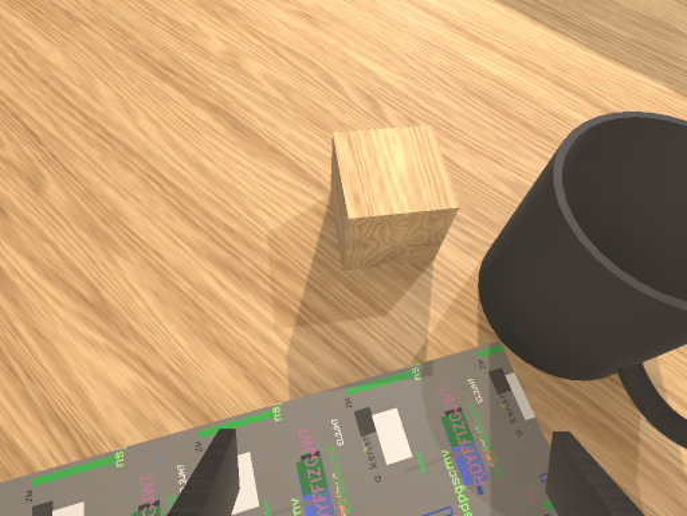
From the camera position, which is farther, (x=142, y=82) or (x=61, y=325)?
(x=142, y=82)

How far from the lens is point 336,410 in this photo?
17.2cm

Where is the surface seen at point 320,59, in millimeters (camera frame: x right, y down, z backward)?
(-16, -131, -292)

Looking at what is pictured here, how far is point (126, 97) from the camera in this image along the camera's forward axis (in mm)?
268

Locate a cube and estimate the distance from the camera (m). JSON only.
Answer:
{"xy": [389, 196], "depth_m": 0.184}

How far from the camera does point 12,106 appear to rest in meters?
0.259

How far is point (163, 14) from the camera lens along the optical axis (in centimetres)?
30.7

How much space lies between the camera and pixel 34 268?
211 mm

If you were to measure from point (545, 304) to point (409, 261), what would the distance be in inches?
2.81

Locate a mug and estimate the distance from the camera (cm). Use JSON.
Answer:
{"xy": [574, 285], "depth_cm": 14.8}

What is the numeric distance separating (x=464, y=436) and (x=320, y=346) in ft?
0.233

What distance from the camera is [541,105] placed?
28.2 centimetres

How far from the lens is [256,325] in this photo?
0.203m

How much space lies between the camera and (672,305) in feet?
0.421

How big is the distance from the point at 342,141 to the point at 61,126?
0.174 m

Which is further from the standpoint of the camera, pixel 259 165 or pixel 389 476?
pixel 259 165

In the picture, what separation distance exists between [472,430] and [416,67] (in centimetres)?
22.9

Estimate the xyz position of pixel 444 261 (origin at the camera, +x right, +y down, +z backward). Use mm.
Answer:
(52, 2, -224)
